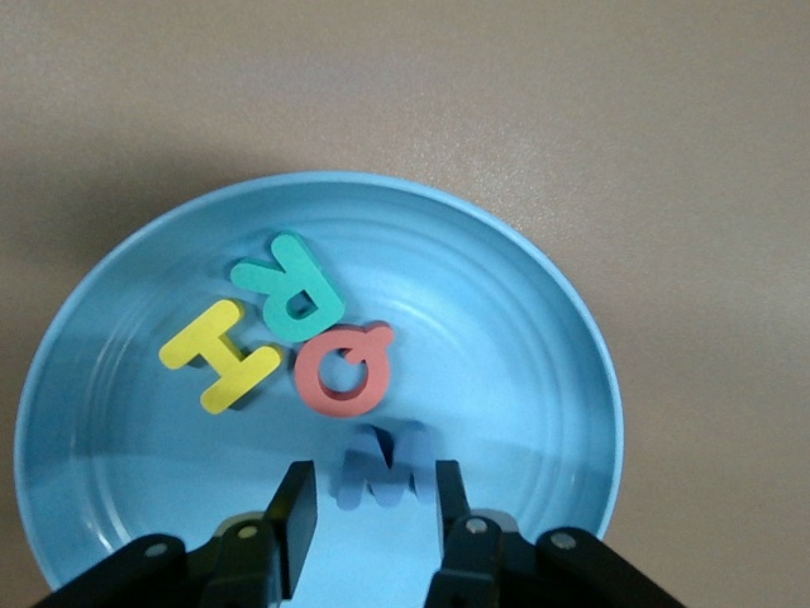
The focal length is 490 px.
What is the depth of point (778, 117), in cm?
18.0
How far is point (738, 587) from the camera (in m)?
0.222
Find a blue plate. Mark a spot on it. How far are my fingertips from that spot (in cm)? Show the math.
Where the fingertips would meet: pixel (375, 484), depth ≈ 16.4 cm
Blue plate: pixel (501, 366), depth ≈ 17.8 cm
Ahead = object depth − fingertip depth = 17.8 − 16.4 = 1.4 cm
Right of the fingertips ≈ 4.5 cm
Down from the fingertips ≈ -3.8 cm
Total distance = √(ahead² + right² + down²) = √(1.4² + 4.5² + (-3.8)²) = 6.1 cm
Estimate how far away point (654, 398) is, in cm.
19.7
